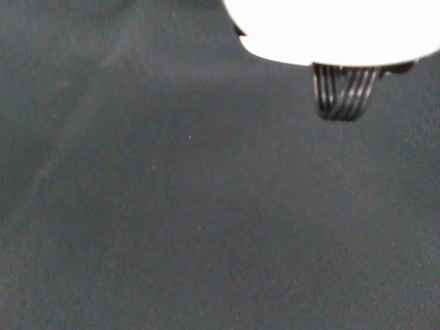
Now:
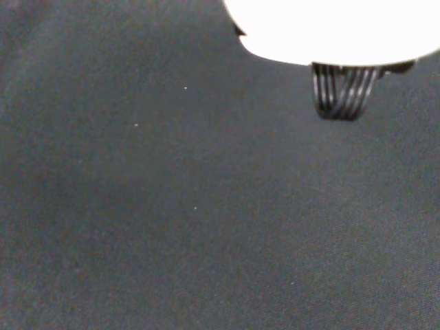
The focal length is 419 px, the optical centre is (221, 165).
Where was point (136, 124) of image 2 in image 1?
[153, 166]
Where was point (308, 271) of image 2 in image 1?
[285, 274]
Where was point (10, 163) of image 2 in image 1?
[64, 201]
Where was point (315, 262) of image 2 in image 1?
[290, 267]
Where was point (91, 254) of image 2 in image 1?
[123, 265]
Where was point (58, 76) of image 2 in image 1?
[96, 136]
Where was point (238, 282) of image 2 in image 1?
[232, 283]
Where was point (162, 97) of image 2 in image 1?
[173, 147]
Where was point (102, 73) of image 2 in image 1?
[128, 131]
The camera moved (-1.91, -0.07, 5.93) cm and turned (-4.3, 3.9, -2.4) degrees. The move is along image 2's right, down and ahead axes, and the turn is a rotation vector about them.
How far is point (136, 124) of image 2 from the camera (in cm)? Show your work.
Match in image 1: (153, 166)
Lens distortion: small
Without the rotation = (153, 166) rotated by (4.3, -3.9, 2.4) degrees = (124, 131)
Shift in x = 124 - 136 = -12 px
Pixels from centre = 124 - 221 = -97 px
Depth = (focal length * move right - pixels from centre * move ahead) / shift = (419 * (-1.91) - (-97) * 5.93) / (-12) = (-800.29 - (-575.21)) / (-12) = -225.08 / (-12) = 18.8 cm
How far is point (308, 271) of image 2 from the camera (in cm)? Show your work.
Match in image 1: (285, 274)
Lens distortion: small
Without the rotation = (285, 274) rotated by (4.3, -3.9, 2.4) degrees = (251, 242)
Shift in x = 251 - 308 = -57 px
Pixels from centre = 251 - 221 = 30 px
Depth = (focal length * move right - pixels from centre * move ahead) / shift = (419 * (-1.91) - 30 * 5.93) / (-57) = (-800.29 - 177.9) / (-57) = -978.19 / (-57) = 17.2 cm
